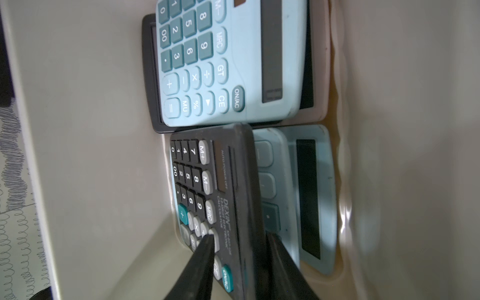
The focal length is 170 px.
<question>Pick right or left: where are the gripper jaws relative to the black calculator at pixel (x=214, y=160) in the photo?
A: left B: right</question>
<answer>B: right</answer>
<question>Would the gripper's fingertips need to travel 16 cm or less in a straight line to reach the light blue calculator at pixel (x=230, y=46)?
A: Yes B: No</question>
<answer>A: Yes</answer>
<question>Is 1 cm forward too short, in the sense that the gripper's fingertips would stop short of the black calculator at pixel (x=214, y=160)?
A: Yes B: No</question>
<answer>A: Yes</answer>
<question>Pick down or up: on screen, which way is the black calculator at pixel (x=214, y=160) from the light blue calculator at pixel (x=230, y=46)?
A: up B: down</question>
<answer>B: down</answer>
